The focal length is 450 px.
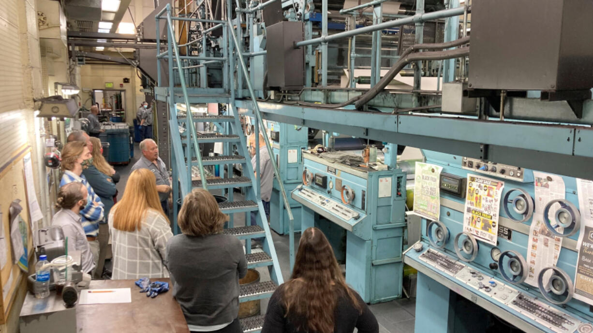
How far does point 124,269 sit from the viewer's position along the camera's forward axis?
12.1ft

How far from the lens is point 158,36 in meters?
6.41

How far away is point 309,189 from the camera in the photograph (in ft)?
23.1

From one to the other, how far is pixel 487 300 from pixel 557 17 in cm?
253

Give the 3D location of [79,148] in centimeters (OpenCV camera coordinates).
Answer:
(-242, -21, 505)

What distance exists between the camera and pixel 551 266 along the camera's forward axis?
338 centimetres

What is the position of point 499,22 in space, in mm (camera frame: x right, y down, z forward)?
(968, -686, 2162)

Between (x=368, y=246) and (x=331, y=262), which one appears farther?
(x=368, y=246)

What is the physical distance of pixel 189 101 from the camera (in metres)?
5.20

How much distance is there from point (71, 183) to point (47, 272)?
1623 millimetres

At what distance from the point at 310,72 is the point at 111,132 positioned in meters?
11.1

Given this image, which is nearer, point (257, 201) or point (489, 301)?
point (489, 301)

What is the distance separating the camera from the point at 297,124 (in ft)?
14.8

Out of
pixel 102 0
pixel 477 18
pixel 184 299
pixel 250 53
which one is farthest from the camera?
pixel 102 0

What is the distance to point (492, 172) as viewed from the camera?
3.87 meters

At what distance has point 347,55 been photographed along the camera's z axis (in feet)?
25.3

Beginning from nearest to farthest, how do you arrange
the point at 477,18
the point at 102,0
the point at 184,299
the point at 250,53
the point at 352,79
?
the point at 477,18
the point at 184,299
the point at 352,79
the point at 250,53
the point at 102,0

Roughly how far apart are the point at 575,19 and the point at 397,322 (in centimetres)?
446

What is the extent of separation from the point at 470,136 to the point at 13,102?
2.95 metres

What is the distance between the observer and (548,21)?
1952mm

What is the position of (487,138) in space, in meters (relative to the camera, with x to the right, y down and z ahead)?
(1.00, -0.15, 2.37)

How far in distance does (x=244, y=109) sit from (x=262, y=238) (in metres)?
1.94
